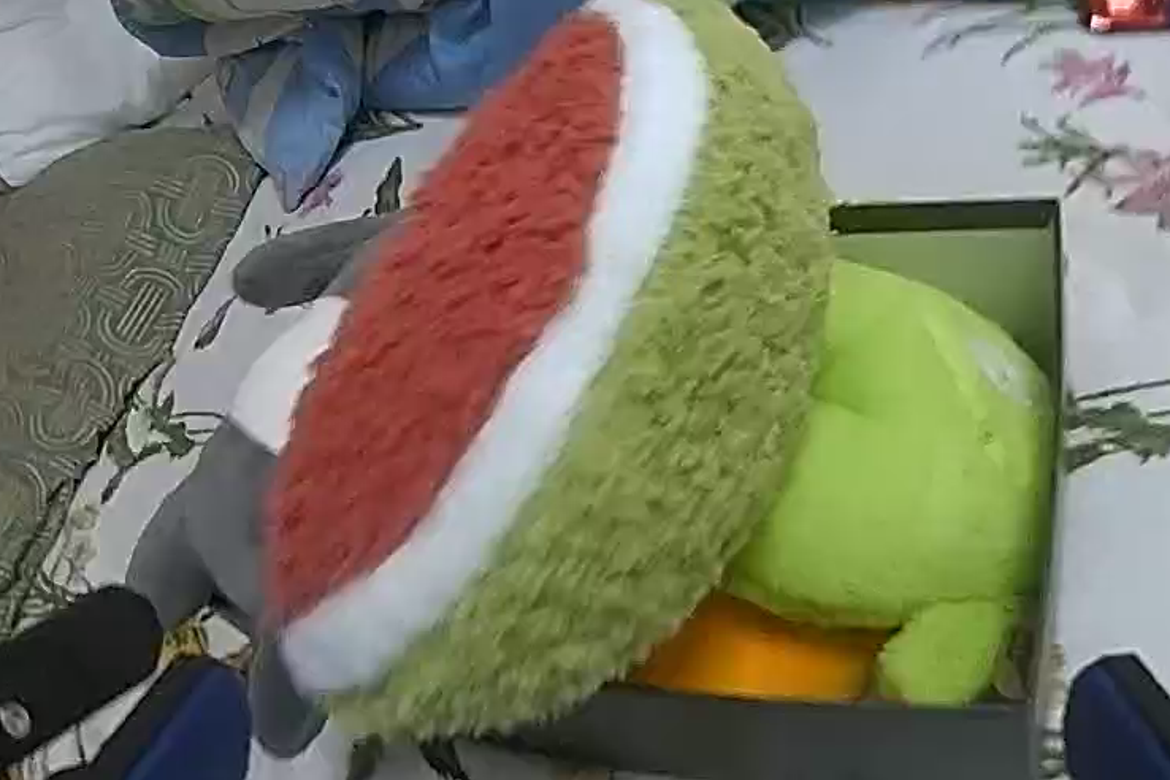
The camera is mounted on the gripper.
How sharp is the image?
Somewhat soft and blurry
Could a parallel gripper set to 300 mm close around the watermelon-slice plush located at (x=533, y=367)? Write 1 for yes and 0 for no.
1
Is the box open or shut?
The box is open.
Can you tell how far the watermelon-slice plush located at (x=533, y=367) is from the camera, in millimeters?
About 212 mm
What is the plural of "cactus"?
Cacti or cactuses
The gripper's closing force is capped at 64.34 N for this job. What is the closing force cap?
The closing force is capped at 64.34 N.
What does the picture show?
Soft toys, including a red, white and green one like a watermelon slice, are in and around an open box on a floral sheet.
